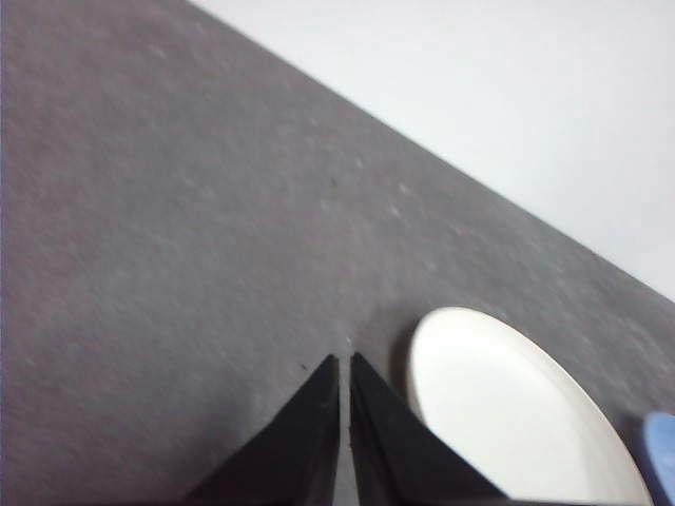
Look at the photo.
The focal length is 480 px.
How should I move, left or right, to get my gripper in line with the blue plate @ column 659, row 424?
right
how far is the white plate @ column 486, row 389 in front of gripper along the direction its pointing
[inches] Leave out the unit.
7.6
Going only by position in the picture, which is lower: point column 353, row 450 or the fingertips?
point column 353, row 450
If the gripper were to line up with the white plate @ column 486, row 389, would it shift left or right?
right
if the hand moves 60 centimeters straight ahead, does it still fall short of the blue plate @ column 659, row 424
nope
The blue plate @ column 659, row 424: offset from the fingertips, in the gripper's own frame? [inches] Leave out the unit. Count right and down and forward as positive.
11.3, 9.0, 9.9
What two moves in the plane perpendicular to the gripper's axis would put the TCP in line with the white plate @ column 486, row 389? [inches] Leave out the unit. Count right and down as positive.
4.1, 5.9
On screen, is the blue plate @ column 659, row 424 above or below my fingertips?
below
